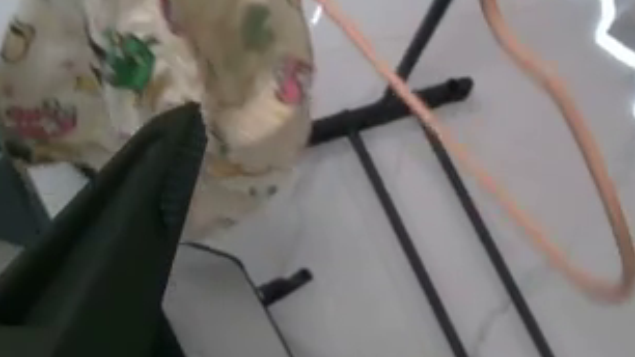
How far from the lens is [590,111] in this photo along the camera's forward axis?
52.23 inches

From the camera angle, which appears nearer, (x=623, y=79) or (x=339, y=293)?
(x=339, y=293)

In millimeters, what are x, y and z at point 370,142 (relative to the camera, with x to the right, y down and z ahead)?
(99, -68, 1239)

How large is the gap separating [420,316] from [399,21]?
1.920ft

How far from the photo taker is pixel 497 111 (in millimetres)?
1306

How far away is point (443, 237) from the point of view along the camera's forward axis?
1.19 metres

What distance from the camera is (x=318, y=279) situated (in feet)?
3.73

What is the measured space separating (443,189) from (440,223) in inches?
2.51

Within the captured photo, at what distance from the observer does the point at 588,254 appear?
3.990 feet

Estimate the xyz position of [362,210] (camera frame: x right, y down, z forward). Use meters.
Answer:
(0.080, 0.055, 1.191)

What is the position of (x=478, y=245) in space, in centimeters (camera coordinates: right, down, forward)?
(28.8, 12.0, 119.3)

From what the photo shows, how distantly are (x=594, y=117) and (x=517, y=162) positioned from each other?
0.21 m

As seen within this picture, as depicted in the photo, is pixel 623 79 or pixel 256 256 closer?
pixel 256 256

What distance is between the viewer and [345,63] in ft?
4.25

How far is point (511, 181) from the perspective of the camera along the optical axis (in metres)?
1.25

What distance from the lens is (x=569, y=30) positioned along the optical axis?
1398 mm

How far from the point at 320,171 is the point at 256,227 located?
0.15 meters

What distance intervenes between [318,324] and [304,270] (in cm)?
9.0

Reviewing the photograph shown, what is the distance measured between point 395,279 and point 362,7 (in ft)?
1.80

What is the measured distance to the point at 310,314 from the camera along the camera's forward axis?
1114mm
